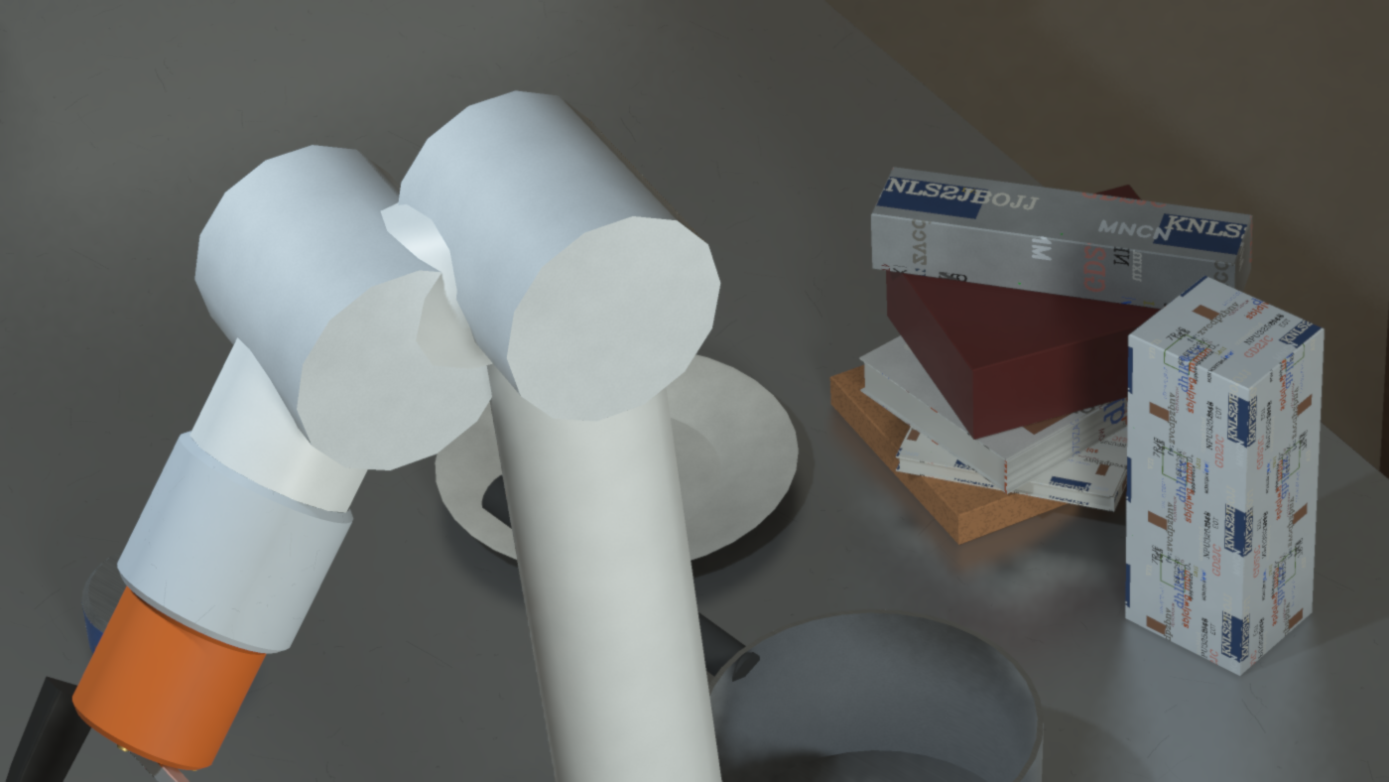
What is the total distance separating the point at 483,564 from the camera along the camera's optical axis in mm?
2524

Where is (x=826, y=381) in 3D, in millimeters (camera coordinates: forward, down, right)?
(2638, -5, 75)

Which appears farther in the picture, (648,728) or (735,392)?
(735,392)

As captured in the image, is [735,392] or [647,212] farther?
[735,392]

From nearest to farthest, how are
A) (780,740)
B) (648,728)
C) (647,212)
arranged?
1. (647,212)
2. (648,728)
3. (780,740)

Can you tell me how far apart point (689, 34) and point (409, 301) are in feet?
4.113

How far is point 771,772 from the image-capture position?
2.370m

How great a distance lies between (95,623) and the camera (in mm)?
2451

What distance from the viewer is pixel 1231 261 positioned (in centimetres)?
247.4

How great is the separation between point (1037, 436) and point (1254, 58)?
2.100 metres

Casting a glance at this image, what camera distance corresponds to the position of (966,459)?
2.523 m

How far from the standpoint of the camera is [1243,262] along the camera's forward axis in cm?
250.0

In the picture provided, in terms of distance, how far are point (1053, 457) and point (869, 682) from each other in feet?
0.714

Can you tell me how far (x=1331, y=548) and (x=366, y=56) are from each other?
0.757 m

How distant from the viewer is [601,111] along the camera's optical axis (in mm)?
2864

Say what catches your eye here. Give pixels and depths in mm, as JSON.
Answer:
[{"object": "box", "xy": [1055, 239], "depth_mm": 2498}]

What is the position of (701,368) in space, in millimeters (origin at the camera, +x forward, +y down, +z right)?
(2628, -13, 4)

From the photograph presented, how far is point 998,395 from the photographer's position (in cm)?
248.8
